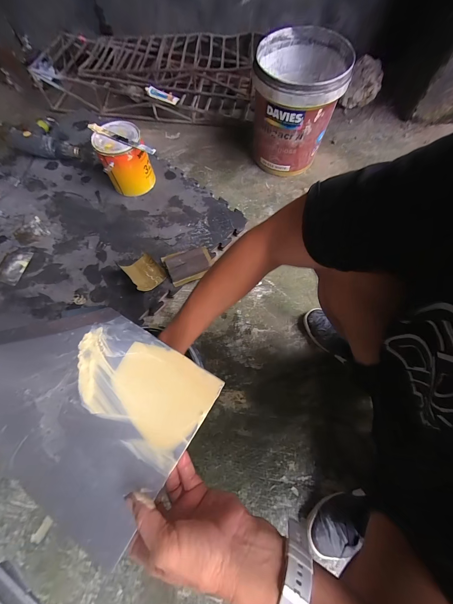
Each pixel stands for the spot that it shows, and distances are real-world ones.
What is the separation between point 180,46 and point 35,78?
2.259 feet

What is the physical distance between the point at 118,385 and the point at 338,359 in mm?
570

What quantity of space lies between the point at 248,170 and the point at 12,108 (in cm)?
124.2

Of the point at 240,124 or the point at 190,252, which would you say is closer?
the point at 190,252

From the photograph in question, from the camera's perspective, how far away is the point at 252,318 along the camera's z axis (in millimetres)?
728

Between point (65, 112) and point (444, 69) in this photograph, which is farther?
point (65, 112)

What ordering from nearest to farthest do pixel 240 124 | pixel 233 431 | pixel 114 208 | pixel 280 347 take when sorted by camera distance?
1. pixel 233 431
2. pixel 280 347
3. pixel 114 208
4. pixel 240 124

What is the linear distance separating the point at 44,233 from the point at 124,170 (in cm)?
36.2

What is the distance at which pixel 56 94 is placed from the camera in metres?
1.087

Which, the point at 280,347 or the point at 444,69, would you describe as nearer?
the point at 280,347

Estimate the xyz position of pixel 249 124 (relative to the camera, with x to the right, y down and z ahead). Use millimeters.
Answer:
(103, -808, 1070)

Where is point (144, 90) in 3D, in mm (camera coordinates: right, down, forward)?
(-365, -935, 1041)

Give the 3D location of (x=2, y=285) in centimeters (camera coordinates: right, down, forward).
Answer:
(-71.4, -5.4, 75.0)

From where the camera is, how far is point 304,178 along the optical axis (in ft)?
3.167

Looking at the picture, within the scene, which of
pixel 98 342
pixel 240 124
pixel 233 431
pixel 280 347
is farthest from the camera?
pixel 240 124

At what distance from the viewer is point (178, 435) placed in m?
0.278

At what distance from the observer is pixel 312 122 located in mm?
756

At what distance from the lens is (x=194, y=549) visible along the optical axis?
198 millimetres

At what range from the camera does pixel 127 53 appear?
1.145 m

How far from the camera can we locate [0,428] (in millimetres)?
291

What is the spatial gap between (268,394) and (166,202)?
738 mm

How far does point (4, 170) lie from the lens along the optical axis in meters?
0.954
